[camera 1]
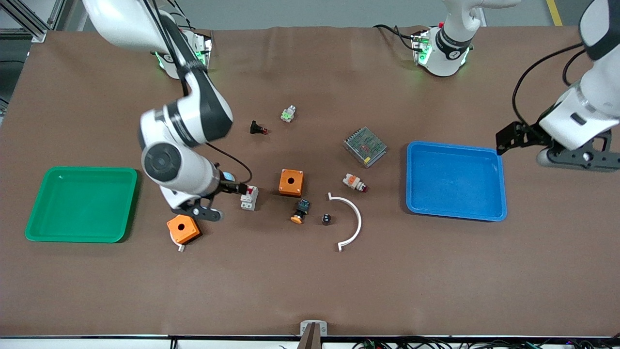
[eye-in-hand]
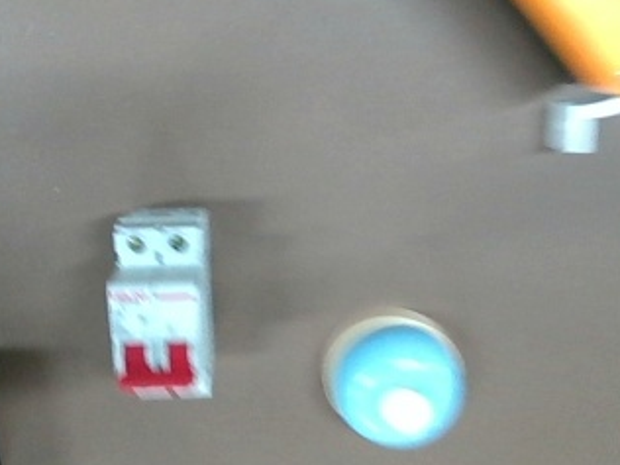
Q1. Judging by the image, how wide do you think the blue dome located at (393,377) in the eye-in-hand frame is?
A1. ~67 millimetres

